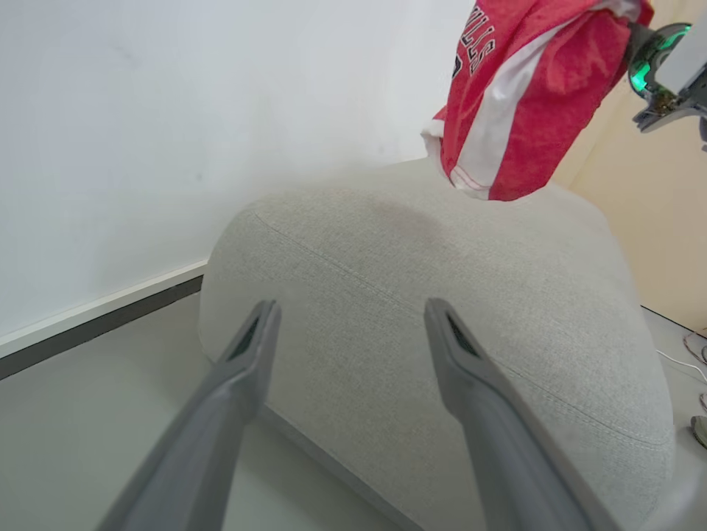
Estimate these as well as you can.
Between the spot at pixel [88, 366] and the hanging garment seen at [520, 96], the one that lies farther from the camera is the spot at pixel [88, 366].
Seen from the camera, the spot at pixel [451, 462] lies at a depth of 335 mm.
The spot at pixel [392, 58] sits 982 mm from the camera.
